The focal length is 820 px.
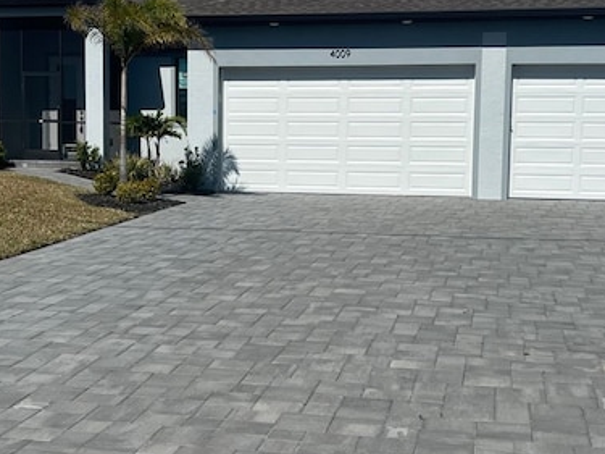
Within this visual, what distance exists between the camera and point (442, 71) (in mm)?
17106

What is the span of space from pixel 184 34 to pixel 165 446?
12.1 metres

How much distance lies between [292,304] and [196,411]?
2.80 m

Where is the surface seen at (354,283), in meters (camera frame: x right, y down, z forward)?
(0.54, 0.59, 8.62)

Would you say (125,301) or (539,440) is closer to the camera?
(539,440)

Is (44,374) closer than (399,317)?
Yes

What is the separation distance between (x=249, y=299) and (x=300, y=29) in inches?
421

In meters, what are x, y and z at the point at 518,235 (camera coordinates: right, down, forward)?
(3.12, 0.11, 12.01)

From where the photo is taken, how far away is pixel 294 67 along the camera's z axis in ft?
57.7

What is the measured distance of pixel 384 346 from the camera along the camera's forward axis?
6.37 metres

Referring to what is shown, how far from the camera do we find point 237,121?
18014 mm

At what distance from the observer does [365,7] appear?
671 inches

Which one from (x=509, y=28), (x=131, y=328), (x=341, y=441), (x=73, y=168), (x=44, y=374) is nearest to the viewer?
(x=341, y=441)

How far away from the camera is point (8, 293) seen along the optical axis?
8127 millimetres

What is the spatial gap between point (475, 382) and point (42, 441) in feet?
9.18

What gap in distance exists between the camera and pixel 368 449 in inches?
174

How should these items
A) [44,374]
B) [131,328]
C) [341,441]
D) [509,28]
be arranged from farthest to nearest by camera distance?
[509,28] → [131,328] → [44,374] → [341,441]

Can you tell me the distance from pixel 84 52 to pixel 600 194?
12.7 meters

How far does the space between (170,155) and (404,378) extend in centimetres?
1382

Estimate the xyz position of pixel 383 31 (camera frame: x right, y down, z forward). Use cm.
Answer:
(168, -407, 1706)

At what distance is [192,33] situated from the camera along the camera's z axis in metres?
15.8

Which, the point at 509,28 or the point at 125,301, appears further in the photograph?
the point at 509,28

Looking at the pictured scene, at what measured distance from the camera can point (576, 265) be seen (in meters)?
9.72
